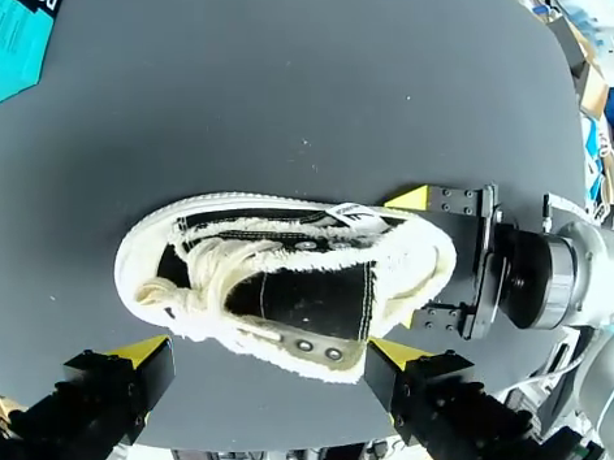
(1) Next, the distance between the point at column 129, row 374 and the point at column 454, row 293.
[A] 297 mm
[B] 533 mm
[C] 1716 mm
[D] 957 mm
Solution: A
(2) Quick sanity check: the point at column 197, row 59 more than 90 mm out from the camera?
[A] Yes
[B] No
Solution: A
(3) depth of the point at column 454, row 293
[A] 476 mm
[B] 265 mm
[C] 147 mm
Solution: B
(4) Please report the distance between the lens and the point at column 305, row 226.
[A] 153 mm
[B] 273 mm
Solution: A
